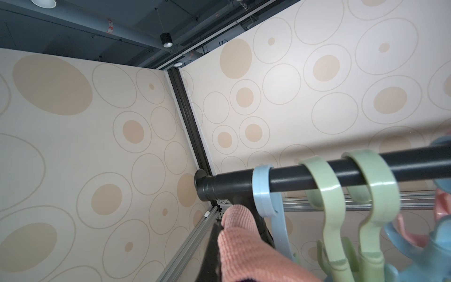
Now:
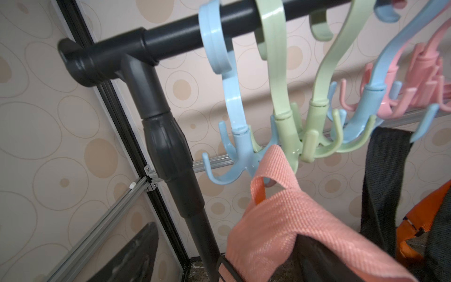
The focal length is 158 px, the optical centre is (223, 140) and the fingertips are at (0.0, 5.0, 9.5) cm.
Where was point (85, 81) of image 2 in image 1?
[206, 198]
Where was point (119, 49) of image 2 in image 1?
[234, 186]
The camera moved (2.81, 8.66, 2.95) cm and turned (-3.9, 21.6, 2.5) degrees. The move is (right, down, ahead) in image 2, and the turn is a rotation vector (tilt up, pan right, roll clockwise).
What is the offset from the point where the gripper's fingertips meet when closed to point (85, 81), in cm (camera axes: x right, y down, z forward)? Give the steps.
Same point in image 1: (206, 198)
Lens distortion: small
Corrected for the turn = (206, 198) rotated by (3.9, -21.6, -2.5) degrees = (144, 194)
Parallax in y = 194 − 81 = 113 px
Pixels from centre = 194 − 140 = 54 px
Depth = (focal length × move down − pixels from centre × move ahead) ÷ parallax = (158 × 8.66 − 54 × 2.95) ÷ 113 = (1368.28 − 159.3) ÷ 113 = 1208.98 ÷ 113 = 10.7 cm
Right of the camera ≈ -9.4 cm
Down from the camera ≈ -3.8 cm
Offset = (right, down, depth) − fingertips = (-9.4, -3.8, 10.7) − (0.0, 5.0, 9.5) = (-9.4, -8.8, 1.2) cm
Between the fingers? no
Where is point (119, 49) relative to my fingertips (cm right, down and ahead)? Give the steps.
Same point in image 1: (234, 186)
Lens distortion: small
Corrected for the turn = (234, 186) rotated by (3.9, -21.6, -2.5) degrees = (175, 177)
Parallax in y = 177 − 49 = 128 px
Pixels from centre = 177 − 140 = 37 px
Depth = (focal length × move down − pixels from centre × move ahead) ÷ parallax = (158 × 8.66 − 37 × 2.95) ÷ 128 = (1368.28 − 109.15) ÷ 128 = 1259.13 ÷ 128 = 9.8 cm
Right of the camera ≈ -6.5 cm
Down from the camera ≈ -5.4 cm
Offset = (right, down, depth) − fingertips = (-6.5, -5.4, 9.8) − (0.0, 5.0, 9.5) = (-6.5, -10.4, 0.3) cm
Between the fingers? no
